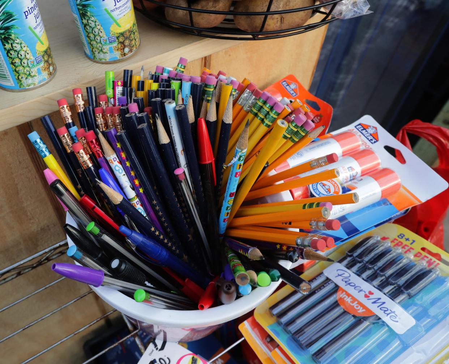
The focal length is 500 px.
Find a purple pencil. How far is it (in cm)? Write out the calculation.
Pixel: (132, 176)
Edge pixels: (108, 129), (161, 230)
Apparent span = sqrt((161 - 108)**2 + (230 - 129)**2) = 114 px
Physical span ~ 11.1 cm
Distance = focal length * physical span / apparent span = 500 * 11.1 / 114 = 48.7 cm
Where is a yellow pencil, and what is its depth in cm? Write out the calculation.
Pixel: (257, 166)
Edge pixels: (228, 223), (283, 120)
Apparent span = sqrt((283 - 228)**2 + (223 - 120)**2) = 117 px
Physical span ~ 11.6 cm
Distance = focal length * physical span / apparent span = 500 * 11.6 / 117 = 49.6 cm
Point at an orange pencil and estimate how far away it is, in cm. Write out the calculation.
Pixel: (281, 216)
Edge pixels: (227, 224), (330, 211)
Apparent span = sqrt((330 - 227)**2 + (224 - 211)**2) = 104 px
Physical span ~ 10.1 cm
Distance = focal length * physical span / apparent span = 500 * 10.1 / 104 = 48.6 cm
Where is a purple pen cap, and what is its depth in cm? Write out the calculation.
Pixel: (79, 273)
Edge pixels: (51, 266), (103, 279)
Apparent span = sqrt((103 - 51)**2 + (279 - 266)**2) = 54 px
Physical span ~ 4.4 cm
Distance = focal length * physical span / apparent span = 500 * 4.4 / 54 = 40.7 cm
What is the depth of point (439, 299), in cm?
63.3
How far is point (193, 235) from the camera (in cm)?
55.0
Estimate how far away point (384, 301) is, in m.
0.62
